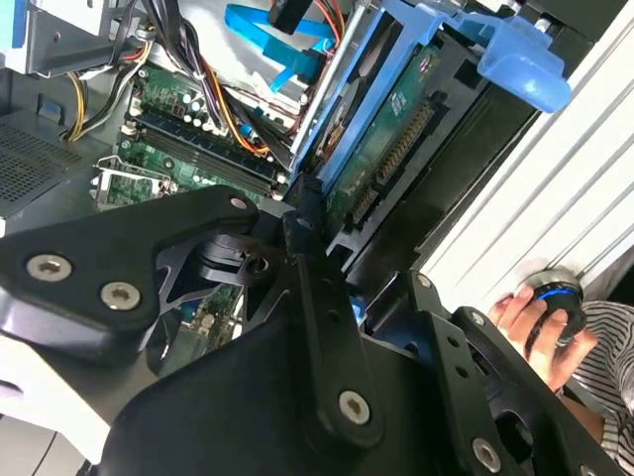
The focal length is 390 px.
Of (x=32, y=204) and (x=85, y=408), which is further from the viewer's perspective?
(x=32, y=204)

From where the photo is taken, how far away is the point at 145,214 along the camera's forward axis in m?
0.091

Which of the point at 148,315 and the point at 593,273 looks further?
the point at 593,273

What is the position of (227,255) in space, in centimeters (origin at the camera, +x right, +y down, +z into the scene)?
(-2.4, 0.5, 10.8)

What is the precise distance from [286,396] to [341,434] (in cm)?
1.4

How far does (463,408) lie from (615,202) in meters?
0.453

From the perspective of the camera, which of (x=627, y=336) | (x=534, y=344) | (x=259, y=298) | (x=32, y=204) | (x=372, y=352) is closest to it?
(x=372, y=352)

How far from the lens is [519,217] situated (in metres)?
0.431

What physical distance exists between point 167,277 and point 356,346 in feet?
0.155

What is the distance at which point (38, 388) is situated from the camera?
2.57 inches

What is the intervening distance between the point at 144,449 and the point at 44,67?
24.8 cm

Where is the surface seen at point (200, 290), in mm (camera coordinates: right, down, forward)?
(-31, 15, 107)

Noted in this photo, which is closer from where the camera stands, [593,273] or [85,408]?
[85,408]

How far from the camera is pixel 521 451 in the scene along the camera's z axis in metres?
0.092

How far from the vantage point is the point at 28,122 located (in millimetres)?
362

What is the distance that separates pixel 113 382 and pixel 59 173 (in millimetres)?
327

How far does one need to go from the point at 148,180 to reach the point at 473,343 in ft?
1.207

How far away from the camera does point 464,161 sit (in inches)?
4.47

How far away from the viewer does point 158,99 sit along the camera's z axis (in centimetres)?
35.9

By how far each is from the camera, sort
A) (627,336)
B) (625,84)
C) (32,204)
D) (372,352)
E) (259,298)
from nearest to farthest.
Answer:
(372,352) → (259,298) → (32,204) → (625,84) → (627,336)

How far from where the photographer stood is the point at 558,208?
1.387 ft

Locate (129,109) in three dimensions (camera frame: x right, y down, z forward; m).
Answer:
(-0.169, -0.114, 0.354)

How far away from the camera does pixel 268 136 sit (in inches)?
12.31
